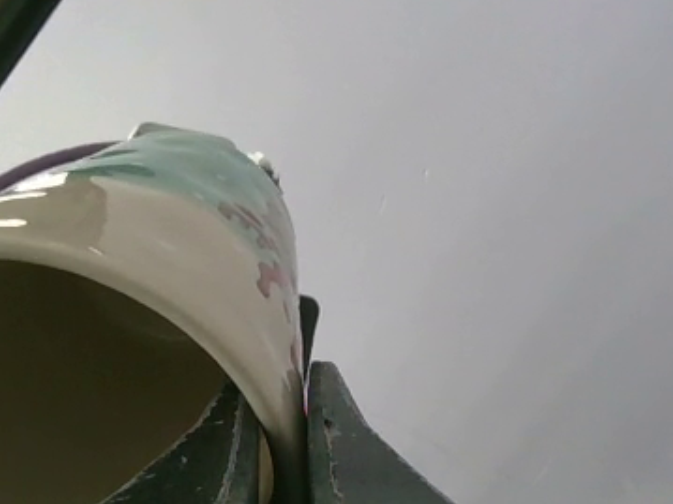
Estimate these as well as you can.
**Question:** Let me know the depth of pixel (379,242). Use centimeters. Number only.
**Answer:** 73.3

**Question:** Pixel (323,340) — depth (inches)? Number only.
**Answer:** 29.5

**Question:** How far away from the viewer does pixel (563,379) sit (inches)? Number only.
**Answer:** 28.2

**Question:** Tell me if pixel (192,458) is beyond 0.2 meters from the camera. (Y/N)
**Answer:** N.

